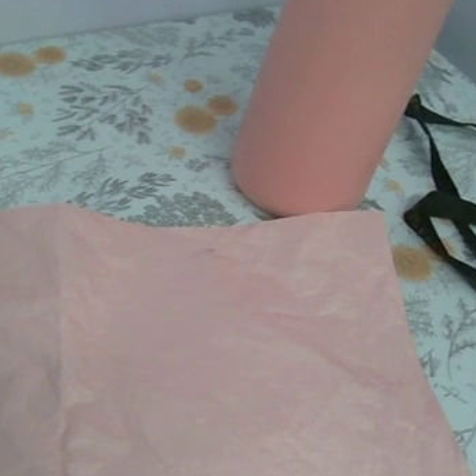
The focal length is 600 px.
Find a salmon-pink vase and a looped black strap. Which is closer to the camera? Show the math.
Salmon-pink vase: pixel (351, 44), depth ≈ 38.1 cm
Looped black strap: pixel (440, 206), depth ≈ 54.7 cm
Depths: 38.1 < 54.7
Answer: salmon-pink vase
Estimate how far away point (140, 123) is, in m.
0.55
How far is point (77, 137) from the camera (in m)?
0.52
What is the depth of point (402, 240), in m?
0.53
